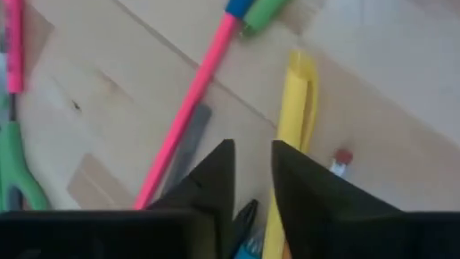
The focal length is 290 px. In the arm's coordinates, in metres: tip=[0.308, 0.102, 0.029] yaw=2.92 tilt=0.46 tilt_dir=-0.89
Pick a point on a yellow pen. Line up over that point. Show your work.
Yellow pen: pixel (296, 108)
Going straight down, the gripper lands at: (277, 131)
Gap right in the image ~ 0.010 m
Gap up in the image ~ 0.012 m
Image right, in the arm's axes = (cos(yaw), sin(yaw)) = (cos(2.92), sin(2.92)) = (-0.976, 0.220)
Image up, in the arm's axes = (-sin(yaw), cos(yaw)) = (-0.220, -0.976)
Move = gap right * image right + gap up * image up = 0.010 * (-0.976, 0.220) + 0.012 * (-0.220, -0.976) = (-0.012, -0.010) m
Goal = tip + move = (0.308, 0.102) + (-0.012, -0.010) = (0.296, 0.092) m
Length of the move = sqrt((-0.012)**2 + (-0.010)**2) = 0.016 m
Lined up before moving (within 0.02 m)? 0.016 < 0.02, so yes
